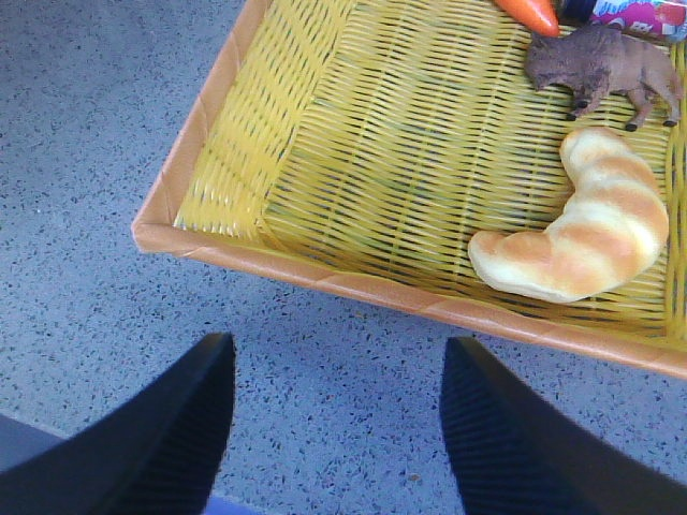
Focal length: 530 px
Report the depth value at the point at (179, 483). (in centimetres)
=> about 8.1 cm
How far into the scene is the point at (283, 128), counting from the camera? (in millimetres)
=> about 306 mm
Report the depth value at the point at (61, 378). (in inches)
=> about 10.8 in
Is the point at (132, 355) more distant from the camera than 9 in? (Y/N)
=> Y
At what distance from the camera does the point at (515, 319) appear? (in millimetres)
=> about 201 mm
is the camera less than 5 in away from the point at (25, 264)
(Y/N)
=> N
